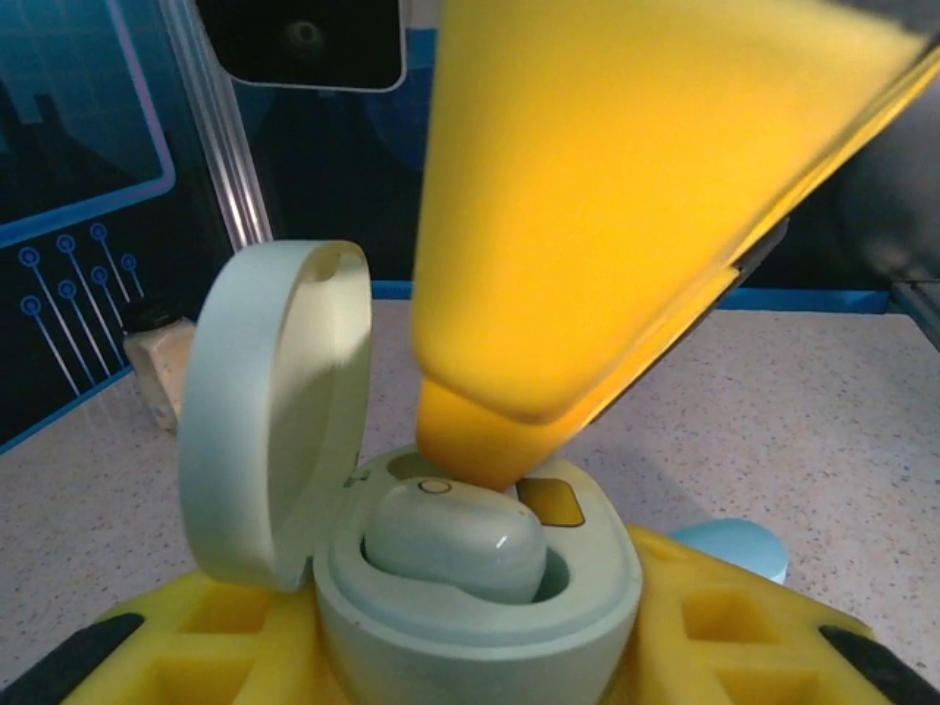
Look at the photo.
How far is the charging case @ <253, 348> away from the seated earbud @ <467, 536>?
3.0 cm
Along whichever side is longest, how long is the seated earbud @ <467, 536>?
2.0 cm
